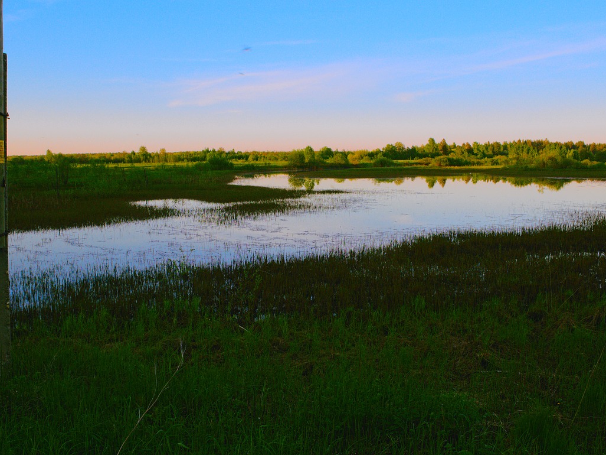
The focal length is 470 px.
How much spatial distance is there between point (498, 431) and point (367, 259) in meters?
8.78

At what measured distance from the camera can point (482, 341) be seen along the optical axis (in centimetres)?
627

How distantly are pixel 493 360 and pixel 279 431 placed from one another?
10.3 ft

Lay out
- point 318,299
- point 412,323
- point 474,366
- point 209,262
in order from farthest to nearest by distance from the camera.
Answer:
point 209,262 → point 318,299 → point 412,323 → point 474,366

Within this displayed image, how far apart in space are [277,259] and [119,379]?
8237 mm

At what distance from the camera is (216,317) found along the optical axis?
25.5ft

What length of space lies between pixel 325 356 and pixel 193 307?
3.07 metres

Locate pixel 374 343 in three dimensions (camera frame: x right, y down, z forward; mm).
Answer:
(969, 1573, 6448)

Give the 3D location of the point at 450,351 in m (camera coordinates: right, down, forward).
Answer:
(1.83, 1.54, 5.92)

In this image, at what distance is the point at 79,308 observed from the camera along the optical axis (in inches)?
318

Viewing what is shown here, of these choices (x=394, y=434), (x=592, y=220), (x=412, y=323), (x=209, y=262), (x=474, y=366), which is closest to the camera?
(x=394, y=434)

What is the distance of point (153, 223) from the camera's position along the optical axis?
834 inches

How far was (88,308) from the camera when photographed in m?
8.10

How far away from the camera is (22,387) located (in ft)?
13.6

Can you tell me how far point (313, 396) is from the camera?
14.2 ft

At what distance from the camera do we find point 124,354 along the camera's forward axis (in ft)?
17.8

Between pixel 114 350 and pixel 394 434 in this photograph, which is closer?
pixel 394 434

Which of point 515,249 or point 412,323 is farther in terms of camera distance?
point 515,249

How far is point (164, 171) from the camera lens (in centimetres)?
6581

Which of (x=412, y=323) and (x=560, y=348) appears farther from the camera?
(x=412, y=323)

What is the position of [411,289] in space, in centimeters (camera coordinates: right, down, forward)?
(217, 123, 950)

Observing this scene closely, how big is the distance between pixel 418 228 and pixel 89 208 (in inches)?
686

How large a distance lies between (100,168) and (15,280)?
35.6 m
